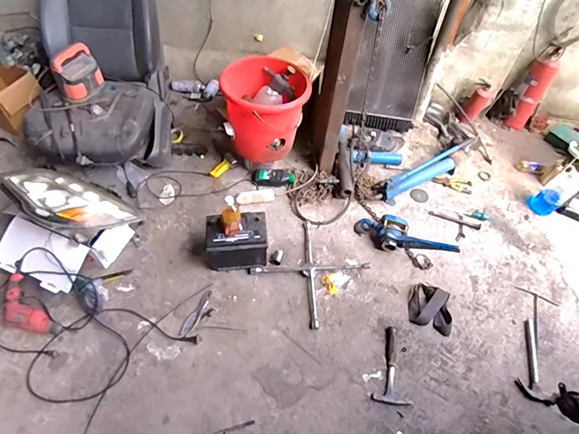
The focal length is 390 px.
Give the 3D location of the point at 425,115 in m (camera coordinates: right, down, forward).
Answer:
(0.792, -0.595, 2.272)

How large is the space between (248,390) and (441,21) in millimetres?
1779

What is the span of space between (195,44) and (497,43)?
165.4cm

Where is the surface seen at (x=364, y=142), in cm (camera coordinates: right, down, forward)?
(39.7, -39.4, 205.0)

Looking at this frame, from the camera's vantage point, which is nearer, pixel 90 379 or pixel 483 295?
pixel 90 379

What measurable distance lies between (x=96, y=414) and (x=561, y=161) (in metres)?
2.382

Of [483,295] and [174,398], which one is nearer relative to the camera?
[174,398]

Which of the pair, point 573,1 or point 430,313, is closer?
point 430,313

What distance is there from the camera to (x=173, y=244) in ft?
5.788

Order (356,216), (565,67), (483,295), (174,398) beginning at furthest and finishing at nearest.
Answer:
(565,67)
(356,216)
(483,295)
(174,398)

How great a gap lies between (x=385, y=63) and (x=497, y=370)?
1518 millimetres

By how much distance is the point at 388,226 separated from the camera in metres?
1.743

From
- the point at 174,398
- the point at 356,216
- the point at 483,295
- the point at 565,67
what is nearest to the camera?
the point at 174,398

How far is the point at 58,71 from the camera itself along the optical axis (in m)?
1.743

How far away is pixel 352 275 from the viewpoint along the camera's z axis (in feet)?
5.586

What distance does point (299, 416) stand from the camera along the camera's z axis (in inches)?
53.54

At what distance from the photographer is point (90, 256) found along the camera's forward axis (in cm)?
155.4

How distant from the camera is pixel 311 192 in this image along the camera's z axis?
193.4 cm

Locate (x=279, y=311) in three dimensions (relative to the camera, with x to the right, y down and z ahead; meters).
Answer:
(-0.041, 0.380, 1.569)

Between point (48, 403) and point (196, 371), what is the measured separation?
498mm

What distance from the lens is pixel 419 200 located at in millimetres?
1976

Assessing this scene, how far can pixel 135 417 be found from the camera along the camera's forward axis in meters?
1.317

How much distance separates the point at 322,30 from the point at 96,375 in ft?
6.647
